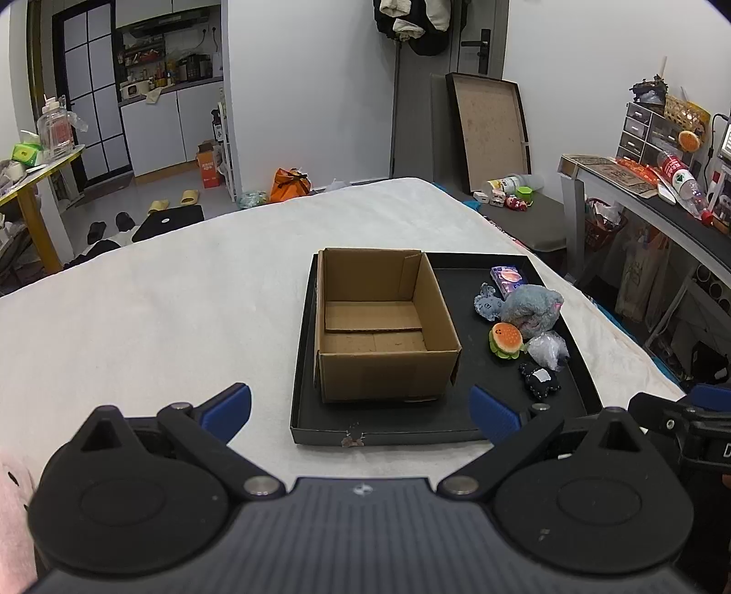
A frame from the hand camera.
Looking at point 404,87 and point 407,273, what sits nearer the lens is point 407,273.
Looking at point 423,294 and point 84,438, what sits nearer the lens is point 84,438.
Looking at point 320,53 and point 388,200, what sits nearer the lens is point 388,200.
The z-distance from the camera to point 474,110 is 37.0 in.
